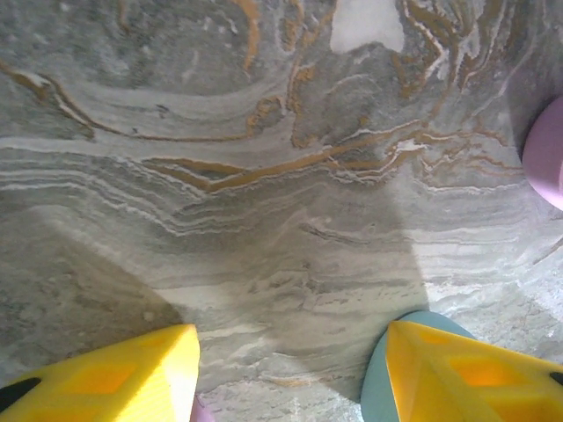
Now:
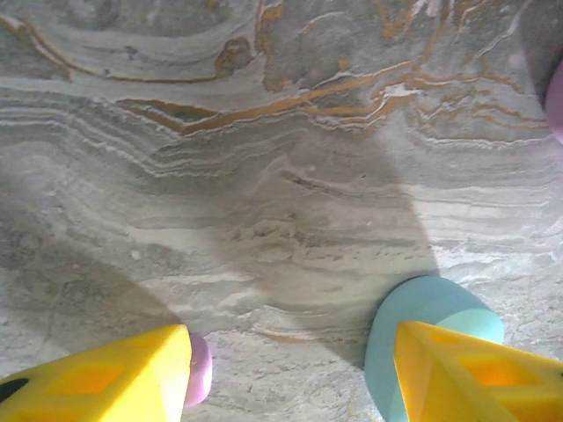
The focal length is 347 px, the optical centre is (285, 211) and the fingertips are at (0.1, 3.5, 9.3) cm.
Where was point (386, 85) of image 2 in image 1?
[399, 141]
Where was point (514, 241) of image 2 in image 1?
[490, 273]
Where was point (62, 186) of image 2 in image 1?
[74, 251]
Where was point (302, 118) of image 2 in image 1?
[323, 172]
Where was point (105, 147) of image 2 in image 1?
[125, 208]
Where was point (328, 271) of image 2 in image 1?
[335, 314]
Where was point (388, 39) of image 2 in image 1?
[404, 99]
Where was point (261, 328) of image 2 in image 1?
[268, 375]
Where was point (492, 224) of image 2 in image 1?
[474, 260]
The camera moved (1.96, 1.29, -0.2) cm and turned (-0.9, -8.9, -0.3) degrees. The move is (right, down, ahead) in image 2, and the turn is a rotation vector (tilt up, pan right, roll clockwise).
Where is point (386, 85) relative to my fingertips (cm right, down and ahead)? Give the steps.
In image 1: (399, 141)
Lens distortion: small
With the camera's turn undone = (399, 141) rotated by (0.9, 8.9, 0.3) degrees = (463, 131)
Parallax in x = 463 - 386 = 77 px
Pixels from centre = 463 - 285 = 178 px
Depth = (focal length * move right - pixels from centre * move ahead) / parallax = (347 * 1.96 - 178 * (-0.2)) / 77 = (680.12 - (-35.6)) / 77 = 715.72 / 77 = 9.3 cm
Right of the camera = (x - centre x) * depth / focal length = (386 - 285) * 9.3 / 347 = 2.7 cm
Down from the camera = (y - centre y) * depth / focal length = (85 - 211) * 9.3 / 347 = -3.4 cm
From the fingertips = (right, down, depth) - fingertips = (2.7, -3.4, 9.3) - (0.1, 3.5, 9.3) = (2.6, -6.9, 0.0) cm
Is that point where the fingertips would close? no
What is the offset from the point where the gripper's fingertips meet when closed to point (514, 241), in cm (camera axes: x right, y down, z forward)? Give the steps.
In image 1: (490, 273)
Lens distortion: small
With the camera's turn undone = (490, 273) rotated by (0.9, 8.9, 0.3) degrees = (570, 276)
Parallax in x = 570 - 514 = 56 px
Pixels from centre = 570 - 285 = 285 px
Depth = (focal length * move right - pixels from centre * move ahead) / parallax = (347 * 1.96 - 285 * (-0.2)) / 56 = (680.12 - (-57)) / 56 = 737.12 / 56 = 13.2 cm
Right of the camera = (x - centre x) * depth / focal length = (514 - 285) * 13.2 / 347 = 8.7 cm
Down from the camera = (y - centre y) * depth / focal length = (241 - 211) * 13.2 / 347 = 1.1 cm
From the fingertips = (right, down, depth) - fingertips = (8.7, 1.1, 13.2) - (0.1, 3.5, 9.3) = (8.6, -2.4, 3.9) cm
Is that point where the fingertips would close? no
